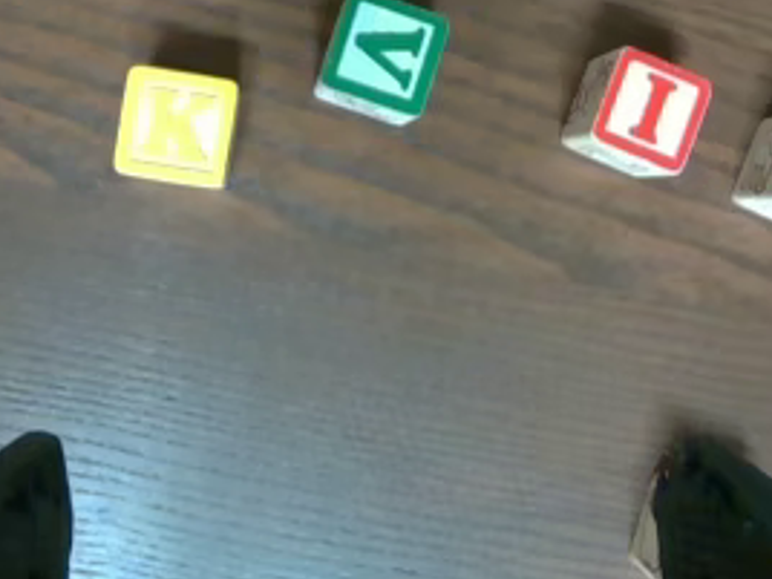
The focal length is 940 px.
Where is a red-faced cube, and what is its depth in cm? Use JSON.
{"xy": [643, 99], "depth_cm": 27.2}
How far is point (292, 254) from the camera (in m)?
0.289
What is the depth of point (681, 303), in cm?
30.1
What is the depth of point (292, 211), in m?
0.290
